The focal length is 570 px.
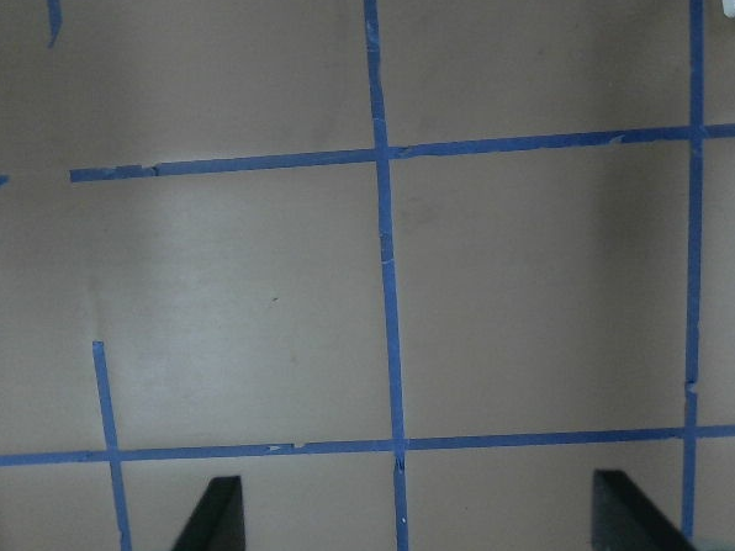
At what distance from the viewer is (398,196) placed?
44.8 centimetres

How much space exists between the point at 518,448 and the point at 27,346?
0.422 m

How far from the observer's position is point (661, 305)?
1.476 ft

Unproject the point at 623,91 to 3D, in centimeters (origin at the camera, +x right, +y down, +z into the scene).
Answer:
(19.3, -13.8, 42.6)

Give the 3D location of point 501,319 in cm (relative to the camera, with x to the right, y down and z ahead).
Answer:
(10.8, 3.6, 45.9)

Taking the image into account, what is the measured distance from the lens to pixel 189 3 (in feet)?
1.421

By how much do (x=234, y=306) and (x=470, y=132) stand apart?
0.234 meters

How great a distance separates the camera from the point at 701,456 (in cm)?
46.8

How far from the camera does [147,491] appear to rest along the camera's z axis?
501mm

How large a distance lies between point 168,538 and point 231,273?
0.813ft

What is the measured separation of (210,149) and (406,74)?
0.163 metres

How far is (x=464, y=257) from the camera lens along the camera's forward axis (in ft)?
1.485

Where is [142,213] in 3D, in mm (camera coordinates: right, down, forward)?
(-181, -50, 461)

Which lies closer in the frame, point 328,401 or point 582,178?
point 582,178

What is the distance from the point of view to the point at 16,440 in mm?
499

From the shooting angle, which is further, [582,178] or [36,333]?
[36,333]

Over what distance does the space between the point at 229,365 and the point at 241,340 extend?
24 mm

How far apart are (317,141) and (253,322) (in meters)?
0.156

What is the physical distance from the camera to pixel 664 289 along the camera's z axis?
1.470 ft

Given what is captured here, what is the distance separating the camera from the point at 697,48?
0.418 metres

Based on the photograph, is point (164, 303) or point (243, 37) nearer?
point (243, 37)
